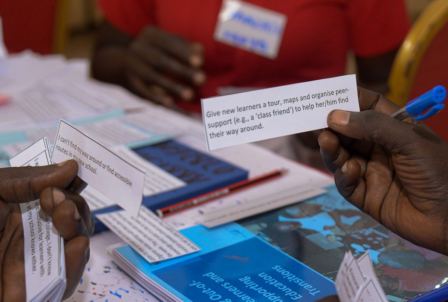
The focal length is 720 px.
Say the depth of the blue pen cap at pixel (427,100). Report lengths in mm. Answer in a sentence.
From where the picture was taken, the blue pen cap at pixel (427,100) is about 483 mm away.
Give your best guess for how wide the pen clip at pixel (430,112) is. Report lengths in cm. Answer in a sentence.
Side to side, the width of the pen clip at pixel (430,112) is about 0.5 cm.
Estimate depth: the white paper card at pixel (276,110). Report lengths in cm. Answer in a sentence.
From where the picture was taken, the white paper card at pixel (276,110) is about 49.4 cm away.
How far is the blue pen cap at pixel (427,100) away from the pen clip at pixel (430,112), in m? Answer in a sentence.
The direct distance between the blue pen cap at pixel (427,100) and the pen clip at pixel (430,112) works out to 0.014 m.
